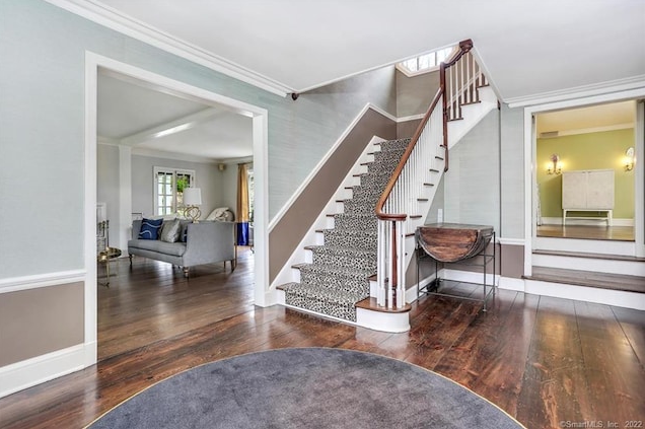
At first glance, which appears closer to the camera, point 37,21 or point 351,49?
point 37,21

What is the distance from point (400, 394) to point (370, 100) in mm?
4544

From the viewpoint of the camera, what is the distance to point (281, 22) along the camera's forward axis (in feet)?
7.52

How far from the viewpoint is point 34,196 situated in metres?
1.92

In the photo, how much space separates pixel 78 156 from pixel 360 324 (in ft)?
8.18

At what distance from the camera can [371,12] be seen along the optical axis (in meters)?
2.17

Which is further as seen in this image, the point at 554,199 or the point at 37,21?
the point at 554,199

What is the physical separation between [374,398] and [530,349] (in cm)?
138

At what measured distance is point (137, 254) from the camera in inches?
232

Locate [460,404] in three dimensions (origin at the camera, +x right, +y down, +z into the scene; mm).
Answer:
(734, 1007, 1714)

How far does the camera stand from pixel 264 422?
5.22ft

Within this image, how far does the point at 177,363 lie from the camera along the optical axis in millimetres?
2203

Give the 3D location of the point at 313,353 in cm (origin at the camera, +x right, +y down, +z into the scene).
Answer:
(-6, 101, 234)

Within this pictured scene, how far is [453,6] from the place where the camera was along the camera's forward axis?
6.82 feet

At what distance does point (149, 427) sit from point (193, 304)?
2.04 meters

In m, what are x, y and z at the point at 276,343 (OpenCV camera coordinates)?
(-0.36, 1.01, 2.53)

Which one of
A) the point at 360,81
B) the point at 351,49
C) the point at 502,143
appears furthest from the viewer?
the point at 360,81

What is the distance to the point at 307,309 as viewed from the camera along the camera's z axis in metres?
3.28

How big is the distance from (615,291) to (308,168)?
3508 mm

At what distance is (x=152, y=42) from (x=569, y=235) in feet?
19.3

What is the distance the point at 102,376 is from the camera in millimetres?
2022

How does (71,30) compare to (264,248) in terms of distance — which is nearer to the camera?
(71,30)

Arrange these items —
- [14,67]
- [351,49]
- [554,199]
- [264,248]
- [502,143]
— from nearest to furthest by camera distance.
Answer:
[14,67] < [351,49] < [264,248] < [502,143] < [554,199]
